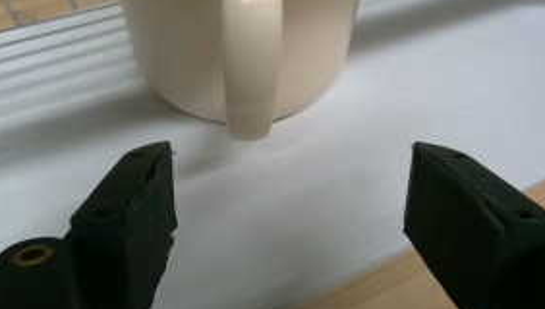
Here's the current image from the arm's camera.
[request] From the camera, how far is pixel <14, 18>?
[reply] 18.1cm
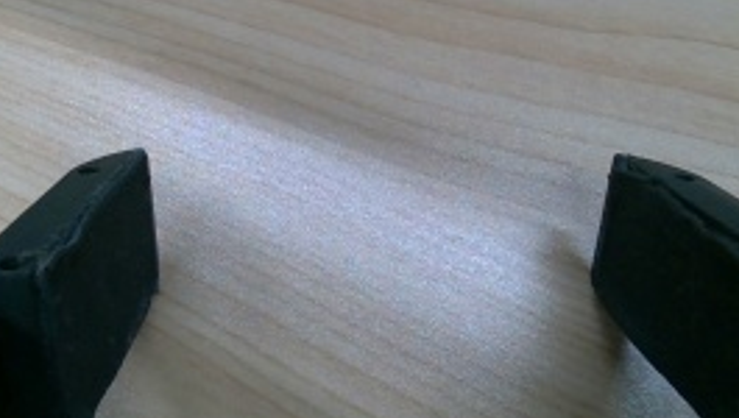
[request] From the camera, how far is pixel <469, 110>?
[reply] 12.0cm
